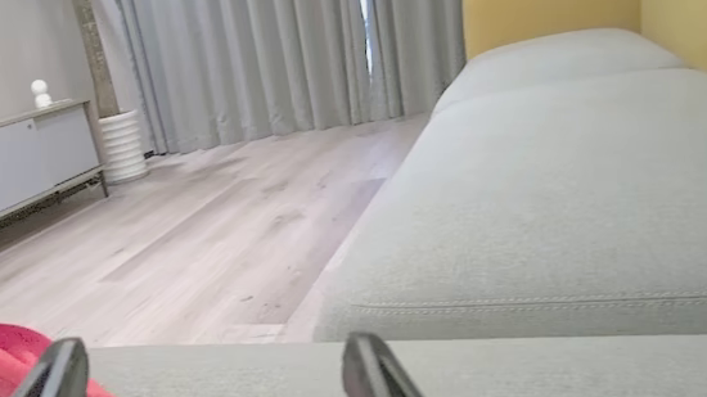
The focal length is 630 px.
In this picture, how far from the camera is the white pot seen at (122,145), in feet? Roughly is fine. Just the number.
11
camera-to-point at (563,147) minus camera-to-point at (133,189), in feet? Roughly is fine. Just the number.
-7
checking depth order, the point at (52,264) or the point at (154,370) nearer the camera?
point at (154,370)
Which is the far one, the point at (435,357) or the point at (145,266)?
point at (145,266)
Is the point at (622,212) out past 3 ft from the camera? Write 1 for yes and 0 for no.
0
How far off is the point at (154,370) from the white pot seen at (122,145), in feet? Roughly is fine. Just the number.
10
